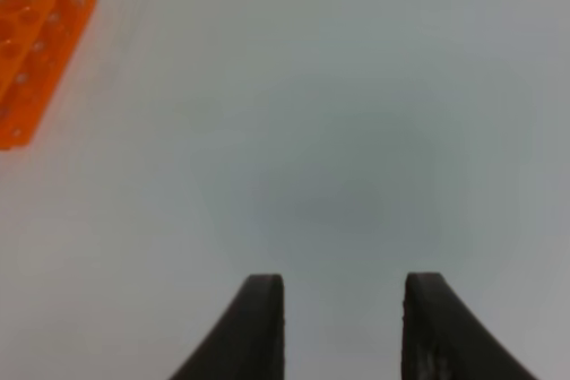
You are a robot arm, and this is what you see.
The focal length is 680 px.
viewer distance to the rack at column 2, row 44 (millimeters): 434
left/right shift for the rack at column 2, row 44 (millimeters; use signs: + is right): -202
